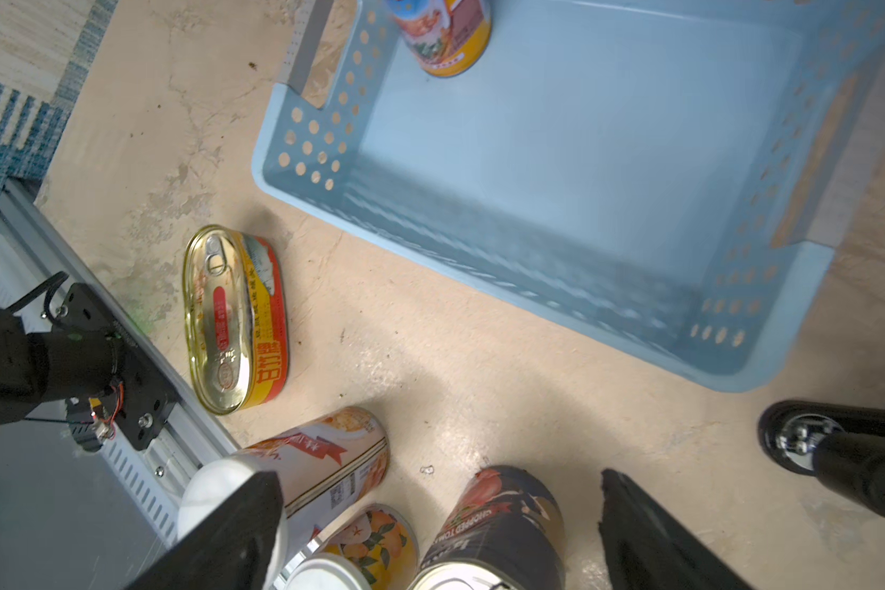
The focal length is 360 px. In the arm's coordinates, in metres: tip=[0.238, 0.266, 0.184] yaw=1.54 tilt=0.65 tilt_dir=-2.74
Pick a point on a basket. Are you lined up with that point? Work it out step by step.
Basket: pixel (630, 177)
Where the gripper would land if lowered straight down: (512, 397)
Gap right in the picture ≈ 0.081 m
Gap up in the picture ≈ 0.141 m
Picture right, in the arm's axes = (cos(yaw), sin(yaw)) = (cos(1.54), sin(1.54)) = (0.031, 1.000)
Picture up, in the arm's axes = (-sin(yaw), cos(yaw)) = (-1.000, 0.031)
Move = gap right × picture right + gap up × picture up = 0.081 × (0.031, 1.000) + 0.141 × (-1.000, 0.031) = (-0.138, 0.085) m
Goal = tip + move = (0.238, 0.266) + (-0.138, 0.085) = (0.100, 0.351) m
Length of the move = √((-0.138)² + 0.085²) = 0.162 m
Lined up (within 0.02 m)? 0.162 ≥ 0.02, so no
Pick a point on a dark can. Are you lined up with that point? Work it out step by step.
Dark can: pixel (492, 567)
Where the gripper would land if lowered straight down: (512, 397)
Gap right in the picture ≈ 0.002 m
Gap up in the picture ≈ -0.054 m
Picture right, in the arm's axes = (cos(yaw), sin(yaw)) = (cos(1.54), sin(1.54)) = (0.031, 1.000)
Picture up, in the arm's axes = (-sin(yaw), cos(yaw)) = (-1.000, 0.031)
Move = gap right × picture right + gap up × picture up = 0.002 × (0.031, 1.000) + (-0.054) × (-1.000, 0.031) = (0.054, 0.000) m
Goal = tip + move = (0.238, 0.266) + (0.054, 0.000) = (0.292, 0.266) m
Length of the move = √(0.054² + 0.000²) = 0.054 m
Lined up (within 0.02 m)? 0.054 ≥ 0.02, so no
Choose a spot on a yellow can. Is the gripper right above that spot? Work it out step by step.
Yellow can: pixel (237, 327)
Where the gripper would land if lowered straight down: (512, 397)
Gap right in the picture ≈ -0.218 m
Gap up in the picture ≈ 0.045 m
Picture right, in the arm's axes = (cos(yaw), sin(yaw)) = (cos(1.54), sin(1.54)) = (0.031, 1.000)
Picture up, in the arm's axes = (-sin(yaw), cos(yaw)) = (-1.000, 0.031)
Move = gap right × picture right + gap up × picture up = -0.218 × (0.031, 1.000) + 0.045 × (-1.000, 0.031) = (-0.052, -0.217) m
Goal = tip + move = (0.238, 0.266) + (-0.052, -0.217) = (0.186, 0.049) m
Length of the move = √((-0.052)² + (-0.217)²) = 0.223 m
Lined up (within 0.02 m)? 0.223 ≥ 0.02, so no
